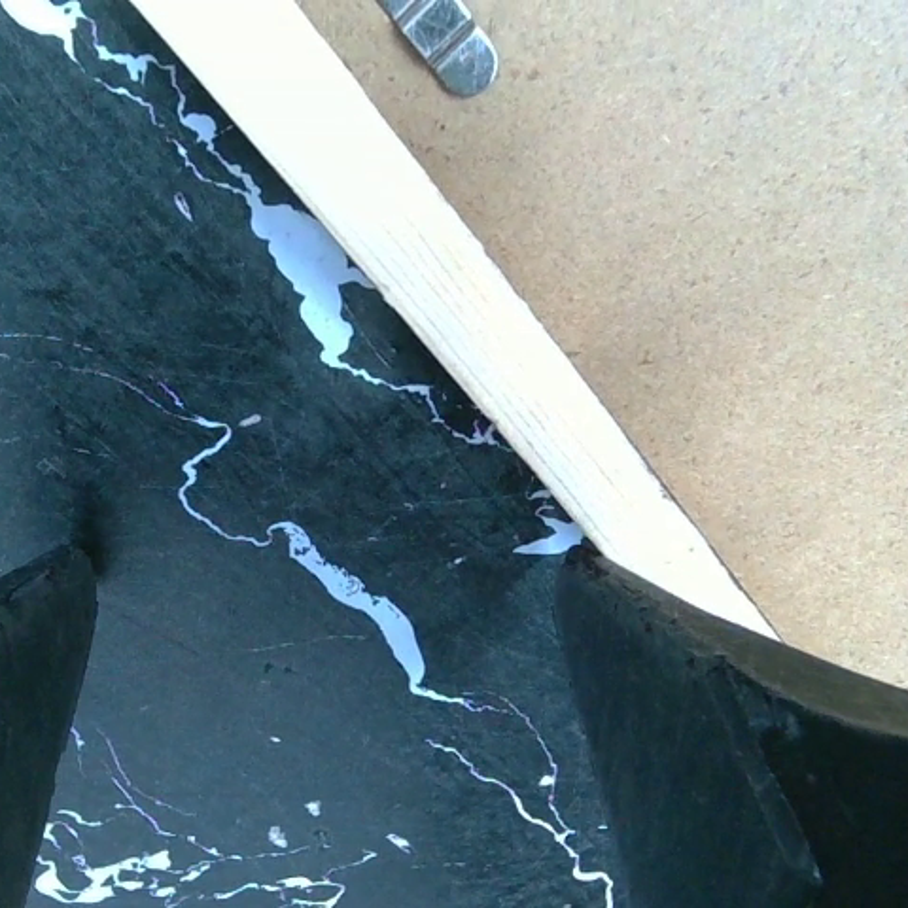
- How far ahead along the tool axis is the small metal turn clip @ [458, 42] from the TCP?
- ~3.2cm
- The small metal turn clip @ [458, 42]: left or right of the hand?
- right
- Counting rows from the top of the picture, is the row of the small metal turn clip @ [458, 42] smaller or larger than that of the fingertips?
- smaller
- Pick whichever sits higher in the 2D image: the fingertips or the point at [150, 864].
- the fingertips
